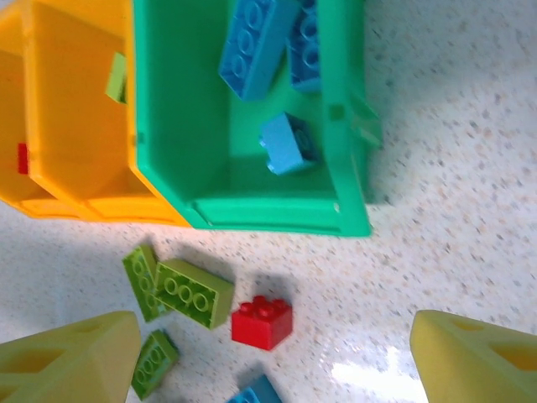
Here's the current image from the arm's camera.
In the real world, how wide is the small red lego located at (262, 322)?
roughly 4.3 centimeters

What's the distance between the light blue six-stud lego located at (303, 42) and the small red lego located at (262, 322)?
roughly 17.4 centimeters

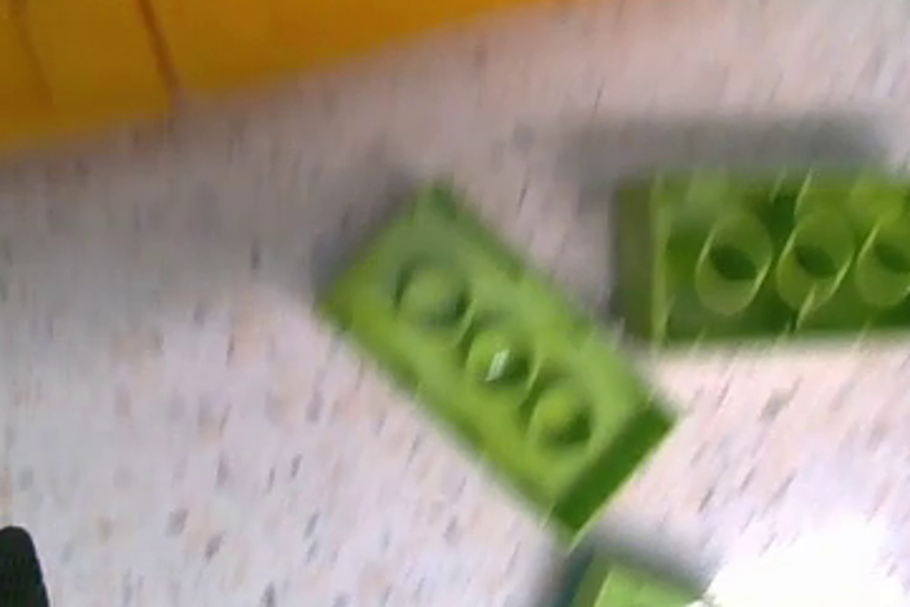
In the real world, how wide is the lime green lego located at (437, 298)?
roughly 3.0 centimeters

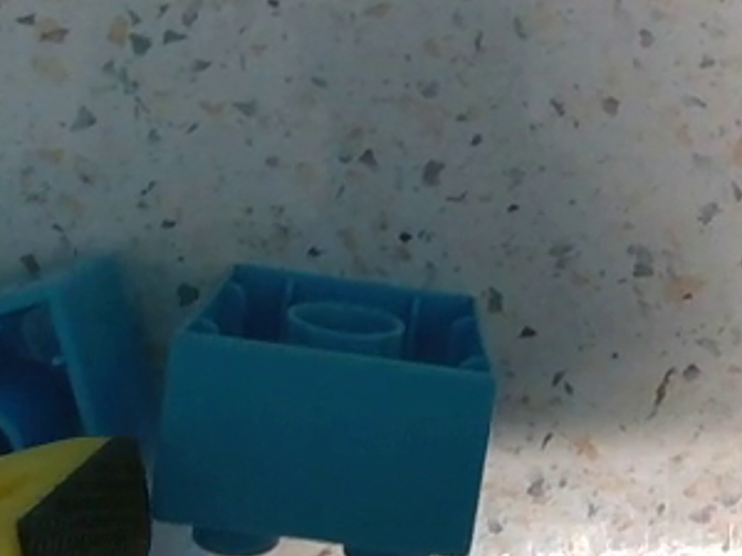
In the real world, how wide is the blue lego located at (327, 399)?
roughly 3.0 centimeters

